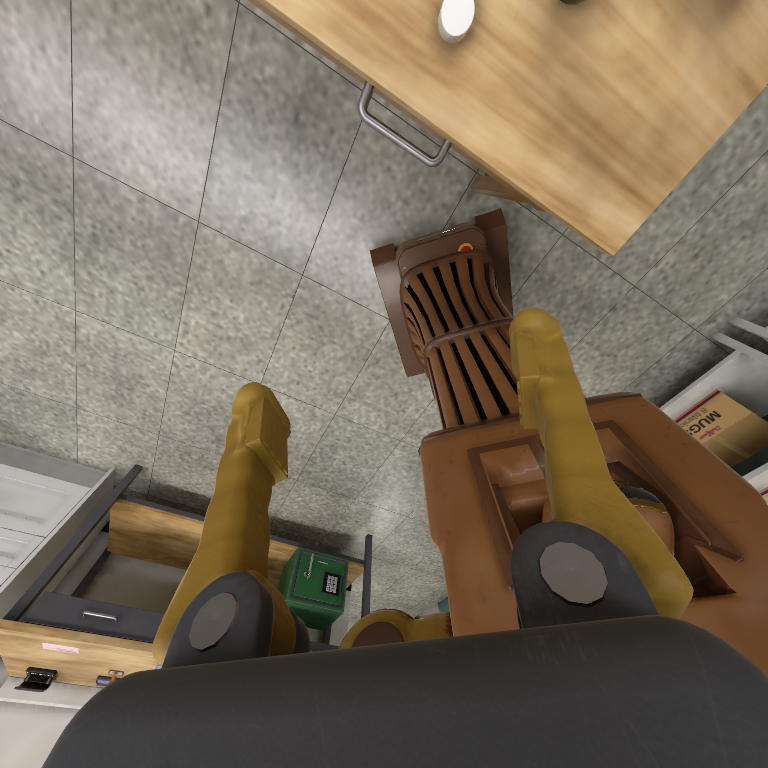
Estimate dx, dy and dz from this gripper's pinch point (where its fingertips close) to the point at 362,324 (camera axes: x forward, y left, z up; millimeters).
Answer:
(1223, 96, 256)

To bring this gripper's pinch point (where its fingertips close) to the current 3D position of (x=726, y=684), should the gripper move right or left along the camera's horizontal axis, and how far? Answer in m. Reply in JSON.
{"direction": "right", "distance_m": 0.029}

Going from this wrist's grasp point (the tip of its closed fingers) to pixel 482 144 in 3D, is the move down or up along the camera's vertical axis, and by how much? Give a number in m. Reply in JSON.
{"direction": "up", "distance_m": 0.272}

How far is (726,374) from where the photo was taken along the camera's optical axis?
1322 mm

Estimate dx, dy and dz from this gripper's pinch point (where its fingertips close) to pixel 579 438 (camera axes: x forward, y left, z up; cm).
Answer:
(-6.5, -4.2, -1.6)

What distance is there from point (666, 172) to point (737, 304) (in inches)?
58.20

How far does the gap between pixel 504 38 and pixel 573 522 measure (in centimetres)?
45.8

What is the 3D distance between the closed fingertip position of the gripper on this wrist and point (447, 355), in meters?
0.590

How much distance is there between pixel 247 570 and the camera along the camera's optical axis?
2.87 inches

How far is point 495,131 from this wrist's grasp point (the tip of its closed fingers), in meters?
0.376

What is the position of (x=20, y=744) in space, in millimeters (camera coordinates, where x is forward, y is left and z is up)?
(1405, 1641, -1627)

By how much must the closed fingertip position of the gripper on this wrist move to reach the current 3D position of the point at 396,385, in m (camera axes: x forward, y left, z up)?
(1.402, -0.060, -0.011)

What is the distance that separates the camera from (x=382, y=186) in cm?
107.4

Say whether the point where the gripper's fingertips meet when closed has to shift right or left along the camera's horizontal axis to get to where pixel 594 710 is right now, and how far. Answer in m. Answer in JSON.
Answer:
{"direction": "right", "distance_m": 0.018}

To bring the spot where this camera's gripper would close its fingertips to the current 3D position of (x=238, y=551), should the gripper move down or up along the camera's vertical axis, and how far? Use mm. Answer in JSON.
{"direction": "down", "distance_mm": 45}

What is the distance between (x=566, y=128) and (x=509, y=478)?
1.333 ft

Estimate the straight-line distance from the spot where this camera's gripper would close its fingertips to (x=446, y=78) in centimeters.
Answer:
37.7

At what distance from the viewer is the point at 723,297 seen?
128.9cm

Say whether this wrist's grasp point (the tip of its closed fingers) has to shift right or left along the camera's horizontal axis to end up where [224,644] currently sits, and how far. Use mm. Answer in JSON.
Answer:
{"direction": "left", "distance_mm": 30}

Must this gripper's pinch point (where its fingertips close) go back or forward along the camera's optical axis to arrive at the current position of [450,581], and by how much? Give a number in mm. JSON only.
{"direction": "forward", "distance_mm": 176}
